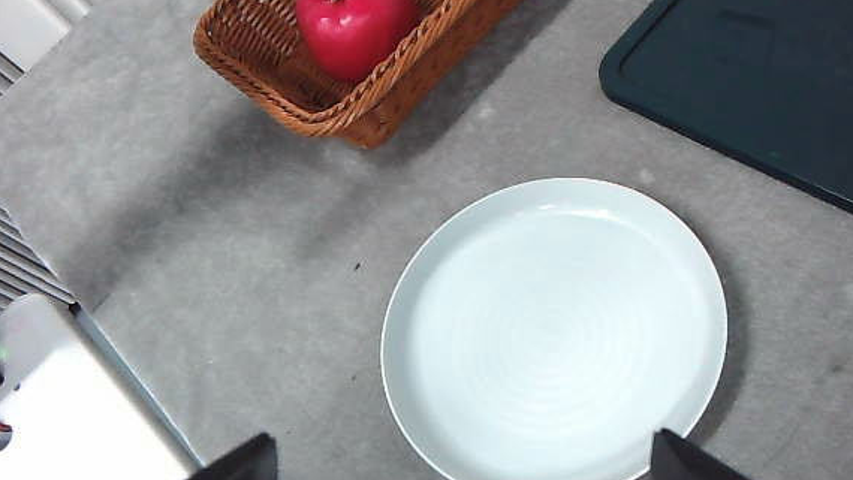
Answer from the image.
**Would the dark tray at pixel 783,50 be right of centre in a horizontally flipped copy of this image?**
No.

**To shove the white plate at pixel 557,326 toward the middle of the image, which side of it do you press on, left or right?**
Right.

